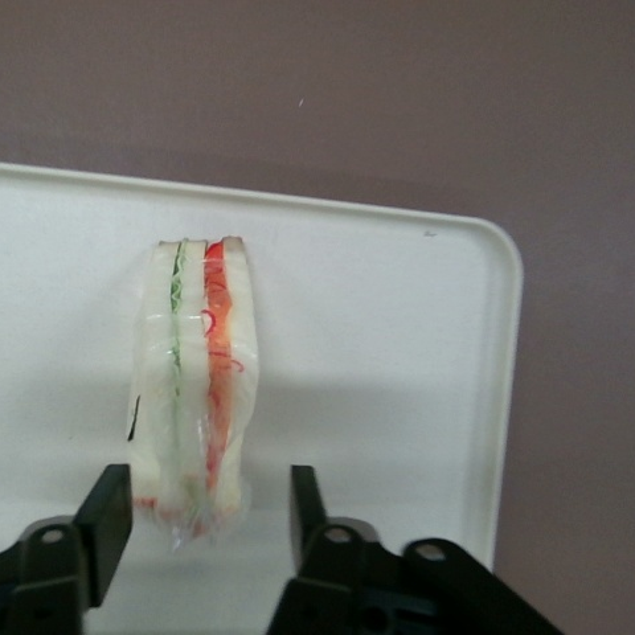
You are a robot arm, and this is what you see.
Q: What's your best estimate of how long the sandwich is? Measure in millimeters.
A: 142 mm
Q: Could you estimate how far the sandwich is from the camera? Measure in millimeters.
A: 209 mm
